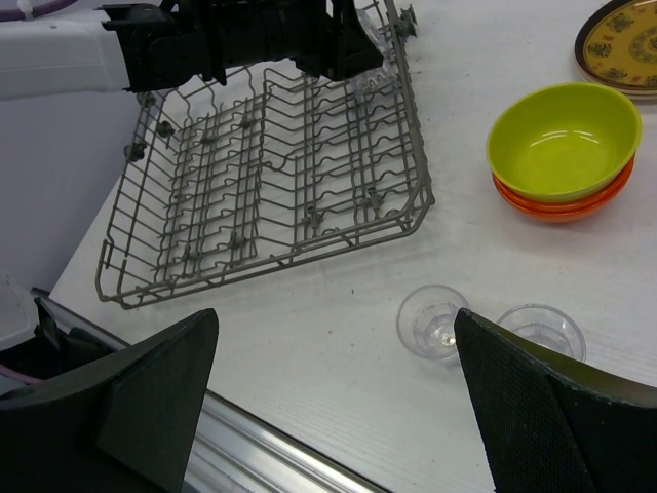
does pixel (345, 262) sit closer to the lens than pixel (588, 175) does
Answer: nope
depth of pixel (552, 287)
No need to be exact.
Answer: 368 mm
How far from the camera would you say pixel (541, 67) is? No need to be exact.
Answer: 467 mm
